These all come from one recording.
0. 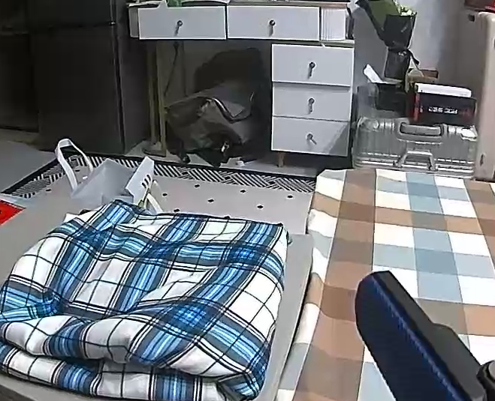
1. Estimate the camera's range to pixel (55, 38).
1.67 m.
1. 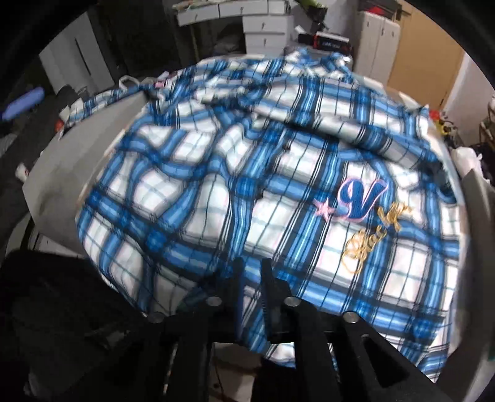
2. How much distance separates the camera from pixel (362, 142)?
0.20 m.
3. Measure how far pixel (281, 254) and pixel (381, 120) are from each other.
0.26 m.
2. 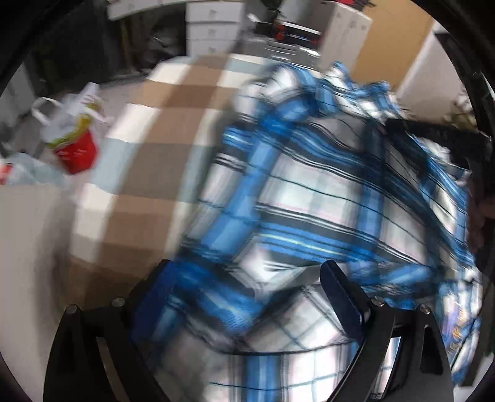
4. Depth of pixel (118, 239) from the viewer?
0.13 m.
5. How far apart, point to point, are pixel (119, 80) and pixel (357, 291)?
1.65 m.
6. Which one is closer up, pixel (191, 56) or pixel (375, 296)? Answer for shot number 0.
Pixel (375, 296).
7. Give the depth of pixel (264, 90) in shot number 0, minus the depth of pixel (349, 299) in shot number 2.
1.73 m.
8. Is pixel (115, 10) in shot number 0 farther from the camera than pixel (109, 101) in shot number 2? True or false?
True.
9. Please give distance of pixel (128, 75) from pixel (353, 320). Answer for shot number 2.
1.70 m.
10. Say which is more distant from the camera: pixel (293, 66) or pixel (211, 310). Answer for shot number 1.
Pixel (293, 66).
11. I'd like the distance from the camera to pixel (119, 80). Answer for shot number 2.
0.91 m.
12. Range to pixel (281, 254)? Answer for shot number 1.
0.17 m.
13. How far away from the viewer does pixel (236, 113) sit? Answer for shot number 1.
0.26 m.
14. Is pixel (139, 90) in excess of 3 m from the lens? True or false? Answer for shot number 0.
False.
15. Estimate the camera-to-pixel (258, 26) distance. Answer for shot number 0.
1.59 m.
